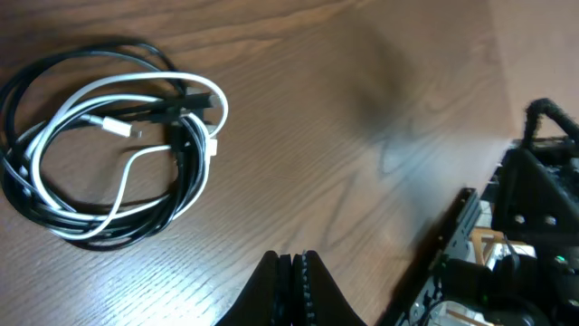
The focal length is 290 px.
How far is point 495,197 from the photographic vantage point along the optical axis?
265mm

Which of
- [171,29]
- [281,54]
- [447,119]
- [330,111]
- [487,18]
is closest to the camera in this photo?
[171,29]

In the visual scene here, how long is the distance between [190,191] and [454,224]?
465mm

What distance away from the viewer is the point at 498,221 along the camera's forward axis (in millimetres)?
266

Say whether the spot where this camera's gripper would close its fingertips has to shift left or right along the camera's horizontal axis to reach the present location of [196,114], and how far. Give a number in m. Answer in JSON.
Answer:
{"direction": "left", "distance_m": 0.073}

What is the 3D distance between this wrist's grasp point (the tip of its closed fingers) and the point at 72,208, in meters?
0.173

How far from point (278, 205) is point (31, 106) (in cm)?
20.8

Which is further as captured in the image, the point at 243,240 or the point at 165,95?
the point at 243,240

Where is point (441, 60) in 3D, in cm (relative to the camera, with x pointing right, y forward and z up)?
(27.1, 53.1, 18.8)

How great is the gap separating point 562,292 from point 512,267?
0.055m

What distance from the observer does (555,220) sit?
9.30 inches

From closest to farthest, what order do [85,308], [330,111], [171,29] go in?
[85,308] < [171,29] < [330,111]

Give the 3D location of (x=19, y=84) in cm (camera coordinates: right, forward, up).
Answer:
(-16.8, 18.0, 4.9)

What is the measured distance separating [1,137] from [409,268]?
48.7cm

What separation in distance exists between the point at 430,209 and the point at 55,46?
51.9cm

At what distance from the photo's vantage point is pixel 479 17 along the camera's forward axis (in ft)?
2.135

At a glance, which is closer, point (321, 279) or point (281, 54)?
point (321, 279)

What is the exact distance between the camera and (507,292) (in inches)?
13.98

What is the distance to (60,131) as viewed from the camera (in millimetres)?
188

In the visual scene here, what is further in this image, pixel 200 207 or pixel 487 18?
pixel 487 18

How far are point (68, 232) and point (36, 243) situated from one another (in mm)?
21

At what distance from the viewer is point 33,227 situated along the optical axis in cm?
18.5

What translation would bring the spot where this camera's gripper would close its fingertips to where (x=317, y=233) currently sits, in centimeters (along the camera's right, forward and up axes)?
(3.1, 24.1, -4.6)

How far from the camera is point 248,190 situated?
28.1cm

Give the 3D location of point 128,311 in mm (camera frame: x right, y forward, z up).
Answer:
(-122, 217, -110)

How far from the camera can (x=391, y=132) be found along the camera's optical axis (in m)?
0.428

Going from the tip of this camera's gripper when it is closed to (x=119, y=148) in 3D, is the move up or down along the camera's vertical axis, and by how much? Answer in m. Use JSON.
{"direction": "up", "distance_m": 0.045}
